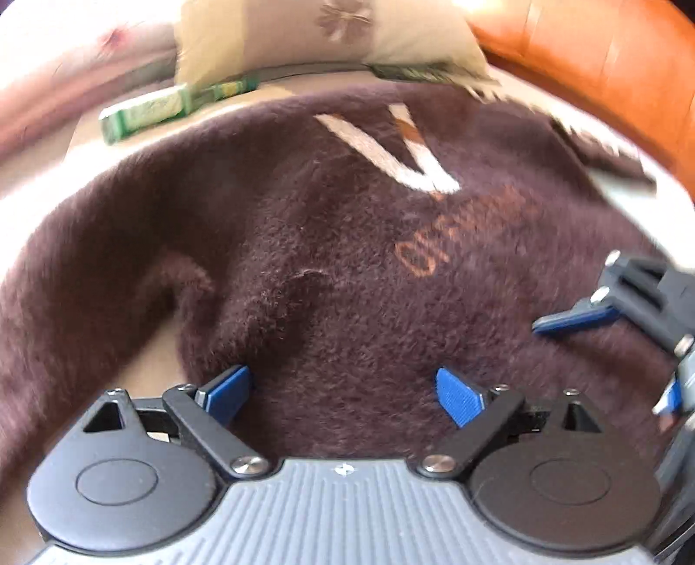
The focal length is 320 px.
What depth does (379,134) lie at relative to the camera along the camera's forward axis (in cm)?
26.2

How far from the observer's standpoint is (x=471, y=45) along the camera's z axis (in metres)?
0.515

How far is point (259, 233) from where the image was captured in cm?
19.4

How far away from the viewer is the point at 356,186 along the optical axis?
0.230m

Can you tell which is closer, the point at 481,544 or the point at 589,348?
the point at 481,544

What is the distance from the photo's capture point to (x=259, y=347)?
153mm

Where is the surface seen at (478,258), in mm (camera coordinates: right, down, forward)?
(89, -23, 202)

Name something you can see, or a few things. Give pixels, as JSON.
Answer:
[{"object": "orange wooden headboard", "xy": [608, 61]}]

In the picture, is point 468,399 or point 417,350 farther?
point 417,350

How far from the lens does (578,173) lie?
10.77 inches

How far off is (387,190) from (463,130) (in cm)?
16.2

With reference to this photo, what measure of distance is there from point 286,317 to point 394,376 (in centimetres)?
6.2

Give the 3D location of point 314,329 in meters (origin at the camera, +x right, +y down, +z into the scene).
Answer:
(-0.015, 0.018, 0.164)

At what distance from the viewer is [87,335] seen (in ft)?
0.451

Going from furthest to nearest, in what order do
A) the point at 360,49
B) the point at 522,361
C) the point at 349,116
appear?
the point at 360,49
the point at 349,116
the point at 522,361

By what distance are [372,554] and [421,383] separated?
116mm

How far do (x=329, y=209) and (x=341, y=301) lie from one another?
73 mm

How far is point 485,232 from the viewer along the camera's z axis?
0.713 ft
